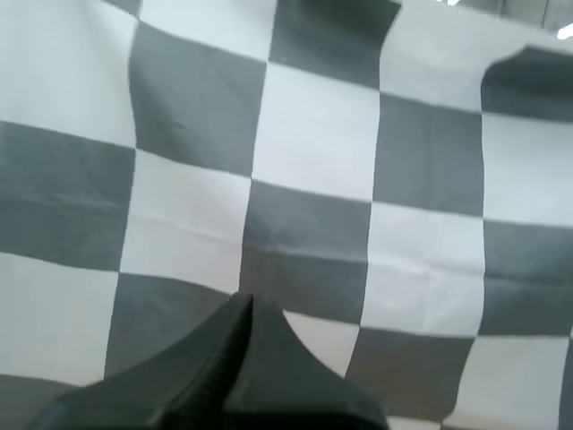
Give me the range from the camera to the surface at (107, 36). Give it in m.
0.410 metres
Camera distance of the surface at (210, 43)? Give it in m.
0.417 metres
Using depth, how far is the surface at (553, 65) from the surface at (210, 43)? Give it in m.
0.454 metres
